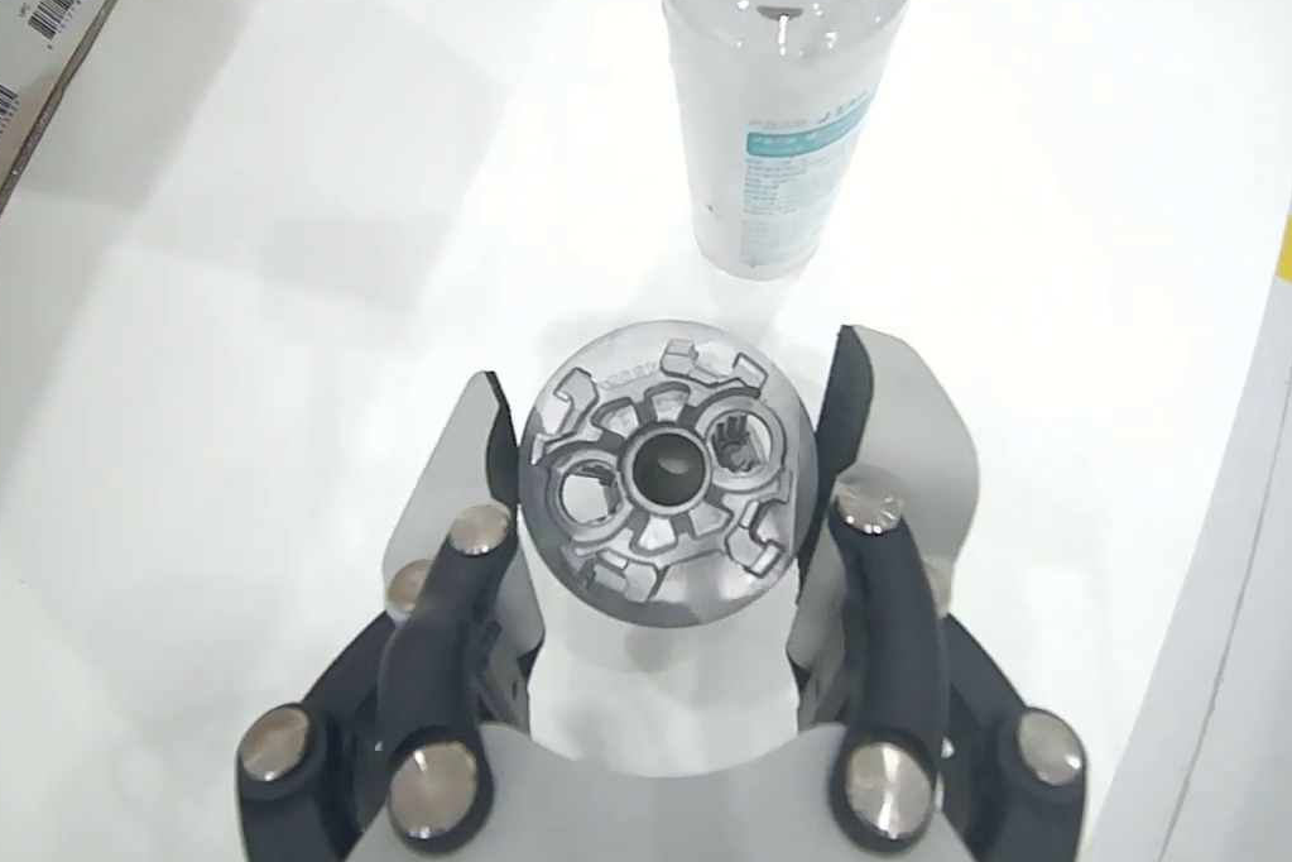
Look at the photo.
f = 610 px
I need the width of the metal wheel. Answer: around 52 mm
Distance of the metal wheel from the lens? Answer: around 106 mm
